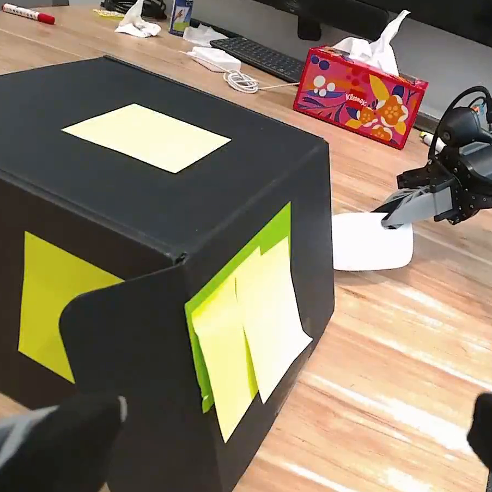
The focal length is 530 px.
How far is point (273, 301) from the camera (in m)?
0.316
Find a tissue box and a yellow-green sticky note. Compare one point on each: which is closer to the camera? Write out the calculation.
Tissue box: pixel (352, 95), depth: about 97.4 cm
Yellow-green sticky note: pixel (57, 275), depth: about 25.0 cm
Depths: 25.0 < 97.4
Answer: yellow-green sticky note
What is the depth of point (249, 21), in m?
1.446
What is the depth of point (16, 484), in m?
0.074
